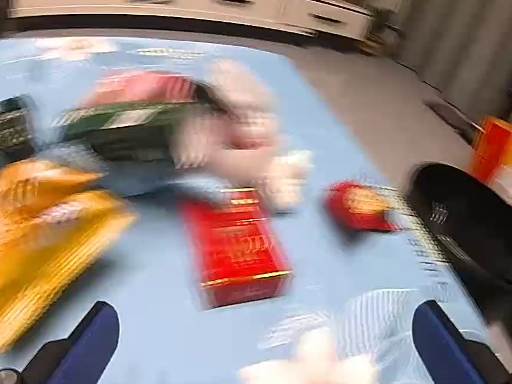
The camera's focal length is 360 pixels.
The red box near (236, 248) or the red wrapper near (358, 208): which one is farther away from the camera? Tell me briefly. The red wrapper is farther.
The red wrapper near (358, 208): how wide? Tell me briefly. Around 0.061m across.
